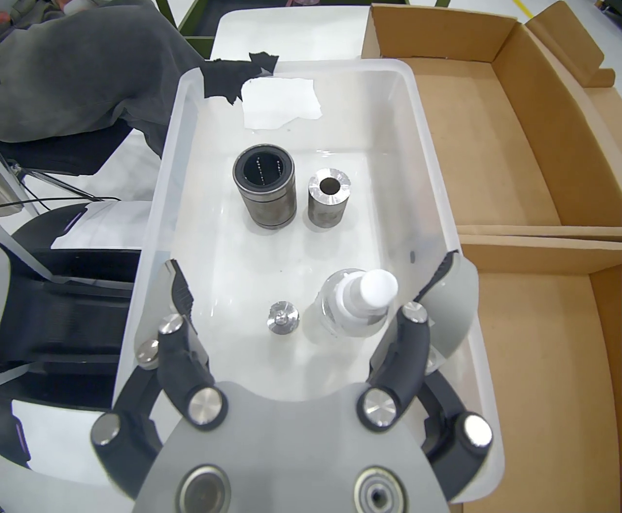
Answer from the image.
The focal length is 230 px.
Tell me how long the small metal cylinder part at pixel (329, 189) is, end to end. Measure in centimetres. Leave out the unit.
5.9
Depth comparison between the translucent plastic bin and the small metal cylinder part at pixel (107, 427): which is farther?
translucent plastic bin
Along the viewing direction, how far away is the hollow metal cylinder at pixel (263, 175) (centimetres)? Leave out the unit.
21.8
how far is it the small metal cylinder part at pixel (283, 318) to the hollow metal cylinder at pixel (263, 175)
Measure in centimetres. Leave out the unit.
13.1
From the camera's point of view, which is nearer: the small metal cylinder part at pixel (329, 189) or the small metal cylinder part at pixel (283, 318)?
small metal cylinder part at pixel (283, 318)
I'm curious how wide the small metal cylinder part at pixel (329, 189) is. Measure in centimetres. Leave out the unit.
3.5
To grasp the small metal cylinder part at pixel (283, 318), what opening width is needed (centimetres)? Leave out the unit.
2.3
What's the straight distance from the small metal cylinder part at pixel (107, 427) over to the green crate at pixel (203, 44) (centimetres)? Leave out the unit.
81.2
